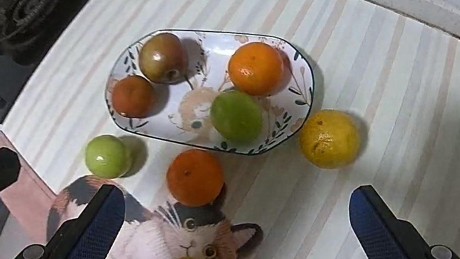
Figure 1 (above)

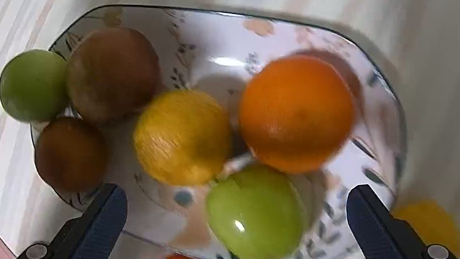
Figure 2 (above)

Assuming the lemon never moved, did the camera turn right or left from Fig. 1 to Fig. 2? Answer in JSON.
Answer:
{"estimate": "right"}
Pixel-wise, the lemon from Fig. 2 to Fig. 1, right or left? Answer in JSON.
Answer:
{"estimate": "right"}
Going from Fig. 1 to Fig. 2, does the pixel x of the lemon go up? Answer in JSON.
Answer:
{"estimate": "no"}
